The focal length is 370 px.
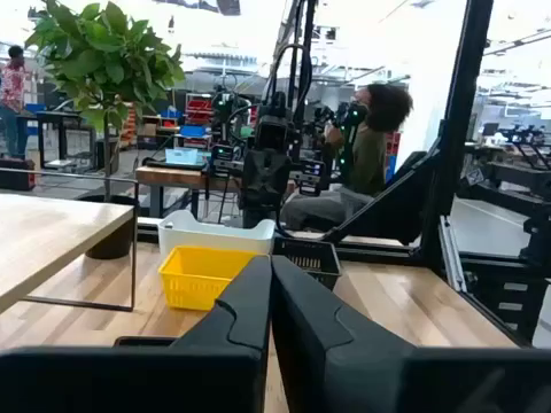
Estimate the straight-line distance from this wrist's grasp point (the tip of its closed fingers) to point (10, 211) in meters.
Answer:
0.411

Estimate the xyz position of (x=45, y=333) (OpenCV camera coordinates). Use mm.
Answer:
(-277, 153, 420)

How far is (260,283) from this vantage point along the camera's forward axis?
0.083m

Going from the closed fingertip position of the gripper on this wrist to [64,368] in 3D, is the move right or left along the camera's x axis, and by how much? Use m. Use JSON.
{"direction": "left", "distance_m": 0.019}

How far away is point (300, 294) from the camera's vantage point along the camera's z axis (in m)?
0.079

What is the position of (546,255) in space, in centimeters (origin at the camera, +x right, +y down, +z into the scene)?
(55.1, 10.0, 80.6)

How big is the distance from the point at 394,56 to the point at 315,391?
464.9 centimetres

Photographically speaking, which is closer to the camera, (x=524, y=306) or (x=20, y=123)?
(x=524, y=306)

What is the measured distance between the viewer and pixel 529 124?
14.357ft

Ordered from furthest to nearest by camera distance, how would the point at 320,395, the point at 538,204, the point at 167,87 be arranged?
the point at 538,204 → the point at 167,87 → the point at 320,395

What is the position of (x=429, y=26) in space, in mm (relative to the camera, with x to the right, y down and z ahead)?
(1590, -1867, 4014)

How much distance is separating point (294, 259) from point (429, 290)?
0.795ft

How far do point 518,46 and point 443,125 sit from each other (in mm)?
4460

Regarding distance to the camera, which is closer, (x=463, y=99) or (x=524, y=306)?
(x=463, y=99)

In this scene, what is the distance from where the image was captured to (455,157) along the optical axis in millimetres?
743

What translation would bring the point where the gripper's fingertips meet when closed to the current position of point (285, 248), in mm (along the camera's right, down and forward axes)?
(17, 59, 598)

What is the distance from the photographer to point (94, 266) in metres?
0.622

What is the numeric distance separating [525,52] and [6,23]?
18.565ft

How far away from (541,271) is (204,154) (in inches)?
65.82

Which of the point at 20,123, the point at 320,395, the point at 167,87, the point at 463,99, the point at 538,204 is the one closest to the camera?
the point at 320,395

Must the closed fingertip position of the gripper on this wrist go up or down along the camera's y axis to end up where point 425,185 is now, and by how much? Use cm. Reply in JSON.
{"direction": "up", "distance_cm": 6.2}

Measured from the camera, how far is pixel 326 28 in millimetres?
4219

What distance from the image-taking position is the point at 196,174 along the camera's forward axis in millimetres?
1768

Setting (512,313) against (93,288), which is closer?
(93,288)

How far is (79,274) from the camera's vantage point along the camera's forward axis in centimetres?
58.5

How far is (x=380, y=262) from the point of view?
791mm

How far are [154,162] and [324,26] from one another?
3.113m
